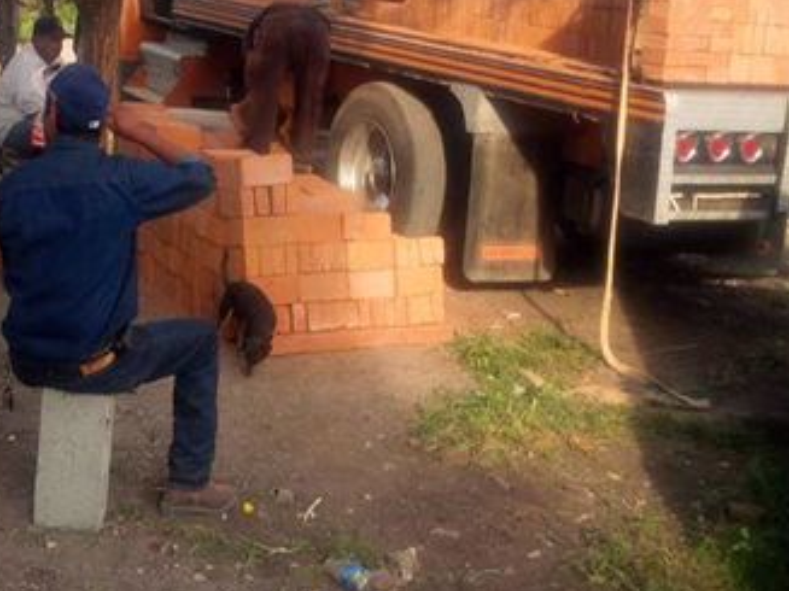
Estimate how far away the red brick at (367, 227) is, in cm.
595.1
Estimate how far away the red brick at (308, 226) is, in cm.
585.9
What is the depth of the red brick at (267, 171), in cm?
583.2
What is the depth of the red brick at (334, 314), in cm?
589.8
